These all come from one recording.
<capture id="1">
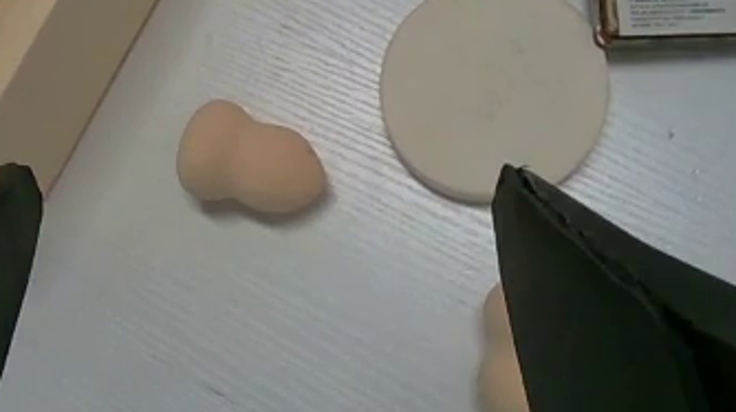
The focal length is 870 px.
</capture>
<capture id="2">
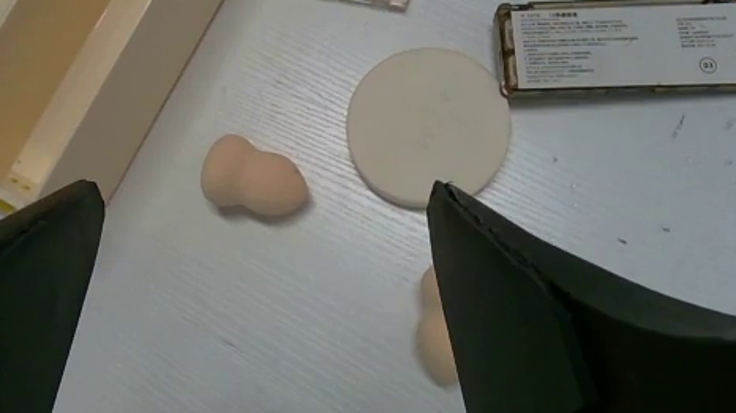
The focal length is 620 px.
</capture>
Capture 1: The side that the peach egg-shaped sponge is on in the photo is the left.
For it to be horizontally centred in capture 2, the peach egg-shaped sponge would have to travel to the right.
